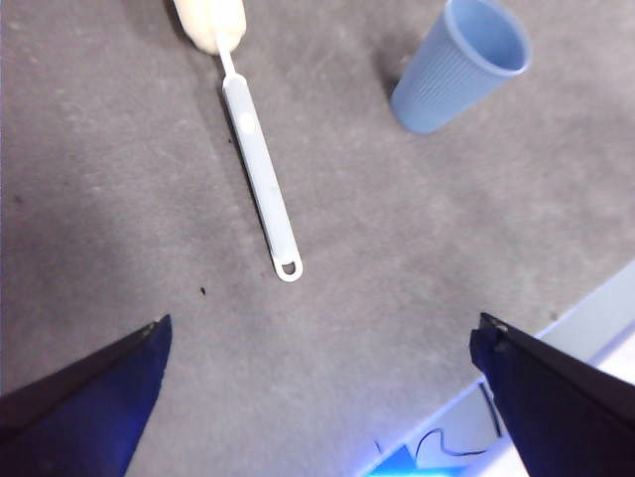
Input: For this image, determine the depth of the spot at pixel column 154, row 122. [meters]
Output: 0.34 meters.
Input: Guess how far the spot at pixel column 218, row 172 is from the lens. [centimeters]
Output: About 34 centimeters from the camera.
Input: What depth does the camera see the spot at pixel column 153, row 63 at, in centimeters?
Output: Its depth is about 36 centimeters.
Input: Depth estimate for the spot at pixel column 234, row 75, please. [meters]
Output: 0.36 meters.
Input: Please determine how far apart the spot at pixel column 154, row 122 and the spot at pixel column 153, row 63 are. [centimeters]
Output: That's roughly 6 centimeters.
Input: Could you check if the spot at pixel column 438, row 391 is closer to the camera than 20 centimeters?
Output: nope
